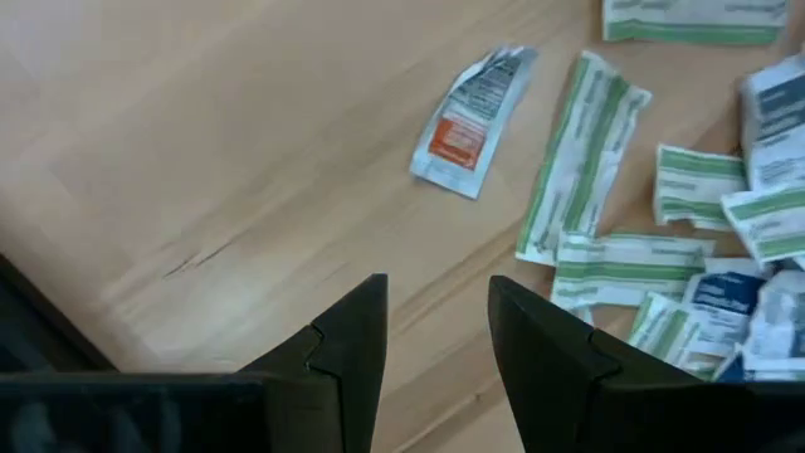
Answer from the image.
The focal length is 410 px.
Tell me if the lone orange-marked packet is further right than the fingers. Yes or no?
yes

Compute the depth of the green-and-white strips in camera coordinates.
Depth: 17.0 centimetres.

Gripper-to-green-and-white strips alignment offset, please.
6.3 centimetres to the right and 2.9 centimetres up, roughly.

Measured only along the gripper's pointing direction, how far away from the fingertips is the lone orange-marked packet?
7.2 centimetres ahead.

